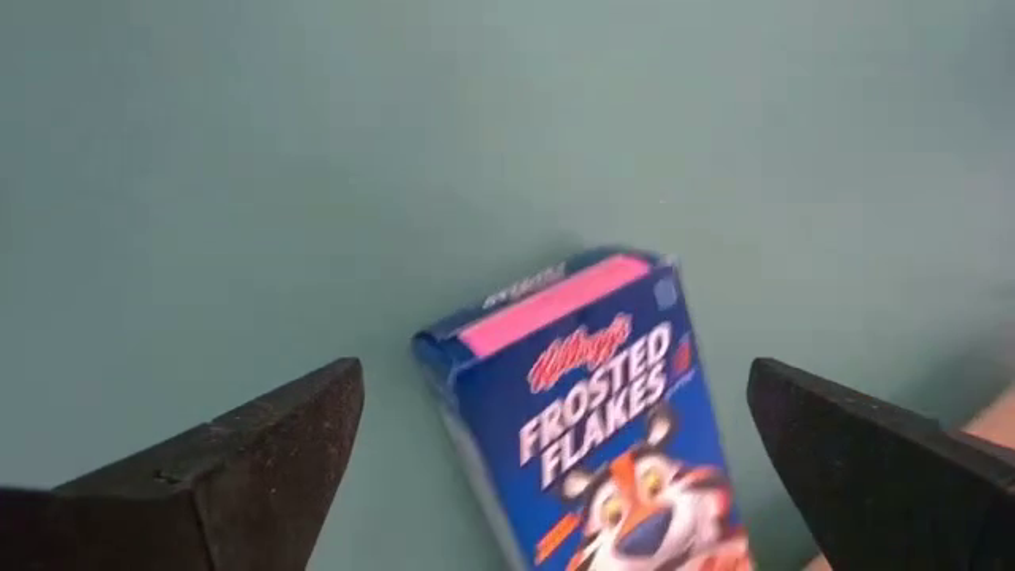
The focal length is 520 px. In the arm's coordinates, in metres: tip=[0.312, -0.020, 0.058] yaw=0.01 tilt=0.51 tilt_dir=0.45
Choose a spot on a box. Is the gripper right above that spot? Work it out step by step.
Box: pixel (595, 414)
Where the gripper would land: (522, 361)
Offset right in the picture ≈ 0.021 m
Offset up in the picture ≈ -0.016 m
Picture right, in the arm's axes = (cos(yaw), sin(yaw)) = (cos(0.01), sin(0.01)) = (1.000, 0.010)
Picture up, in the arm's axes = (-sin(yaw), cos(yaw)) = (-0.010, 1.000)
Move = offset right * picture right + offset up * picture up = 0.021 * (1.000, 0.010) + (-0.016) * (-0.010, 1.000) = (0.021, -0.016) m
Target = tip + move = (0.312, -0.020) + (0.021, -0.016) = (0.333, -0.036) m
Length of the move = sqrt(0.021^2 + (-0.016)^2) = 0.026 m
Lined up (within 0.02 m)? 0.026 >= 0.02, so no
